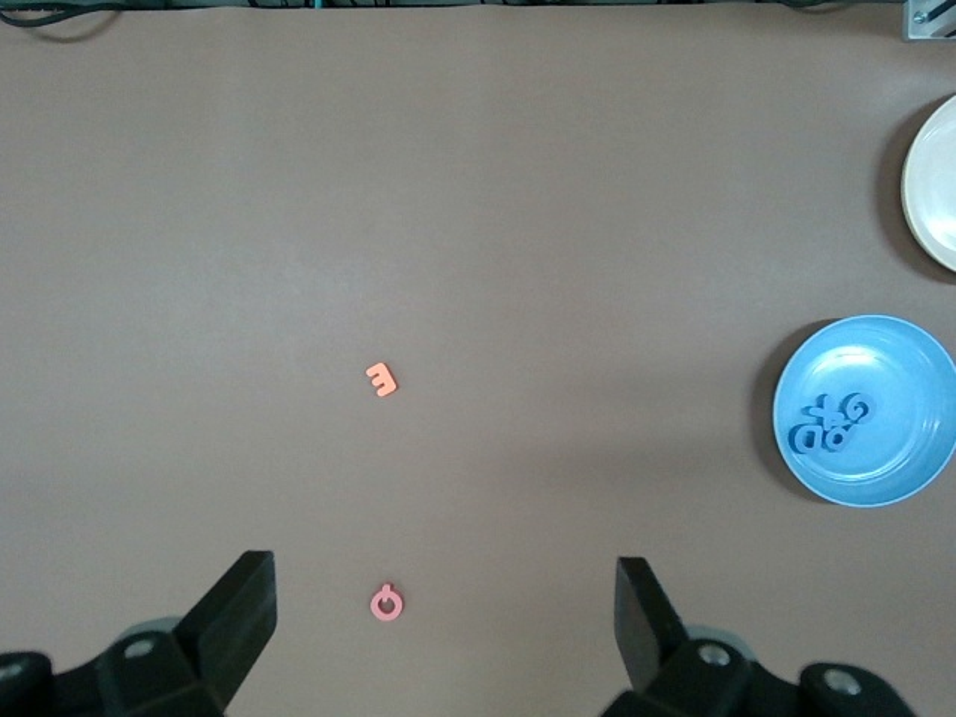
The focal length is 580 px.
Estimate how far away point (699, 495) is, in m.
0.616
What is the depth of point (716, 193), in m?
0.603
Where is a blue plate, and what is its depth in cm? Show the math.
Location: (864, 402)
Endpoints: (864, 315), (864, 505)
Apparent span = 505 − 315 = 190 px
Physical span ≈ 19.9 cm
Distance from the camera = focal length × physical span ÷ apparent span = 580 × 19.9 ÷ 190 = 60.7 cm
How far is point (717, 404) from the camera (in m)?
0.613
